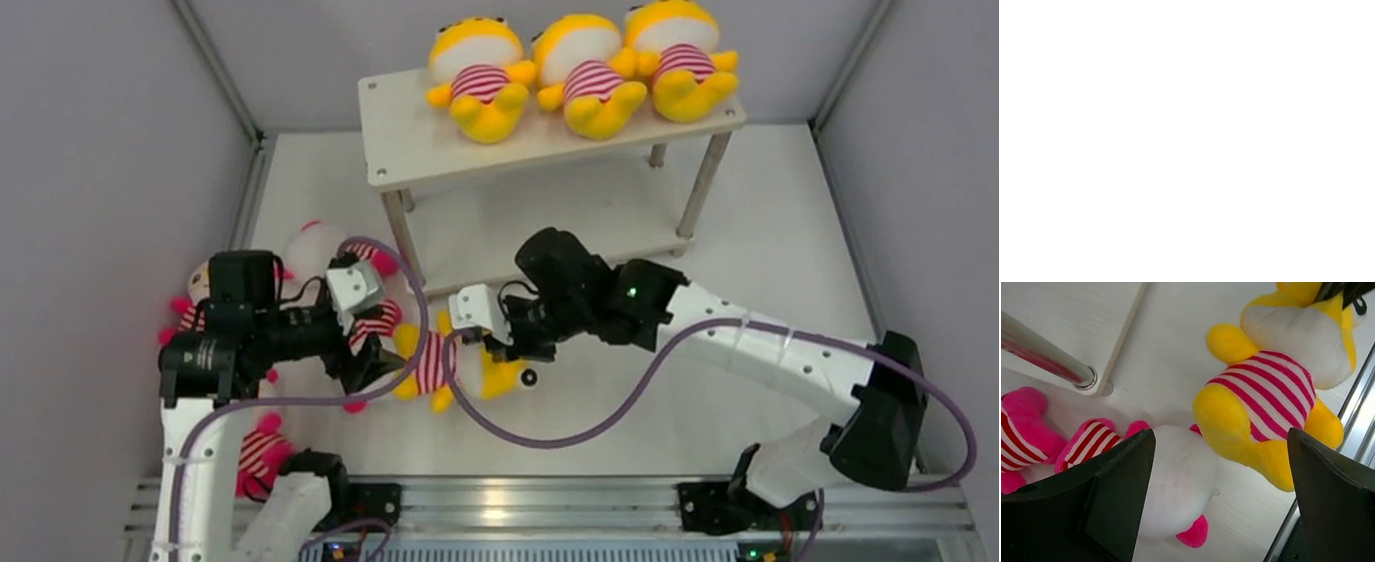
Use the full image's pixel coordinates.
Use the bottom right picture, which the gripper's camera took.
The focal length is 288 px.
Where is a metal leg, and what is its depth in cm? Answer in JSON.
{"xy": [1035, 348], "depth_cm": 22.6}
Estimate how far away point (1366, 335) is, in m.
0.419
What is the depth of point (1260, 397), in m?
0.206
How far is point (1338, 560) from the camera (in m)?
0.085
